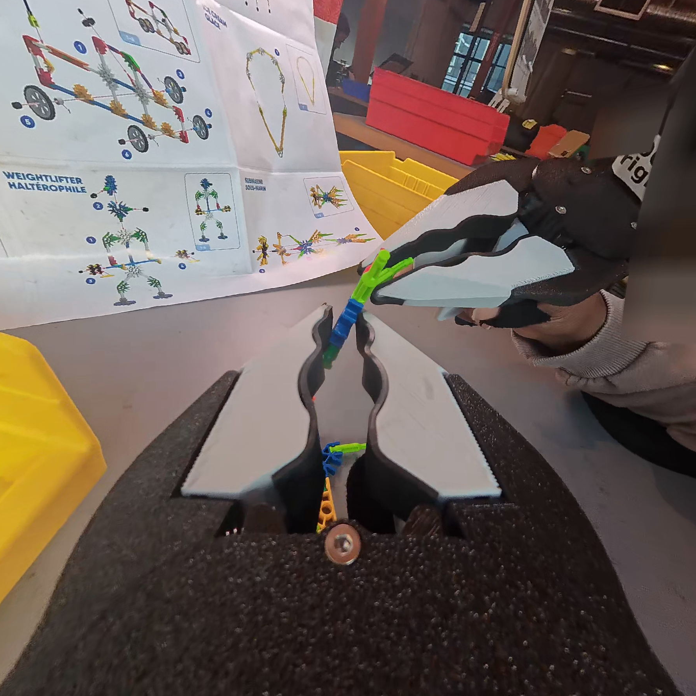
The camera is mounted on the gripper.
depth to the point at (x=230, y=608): 4.5 cm
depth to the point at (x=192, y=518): 6.0 cm
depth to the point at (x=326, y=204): 42.9 cm
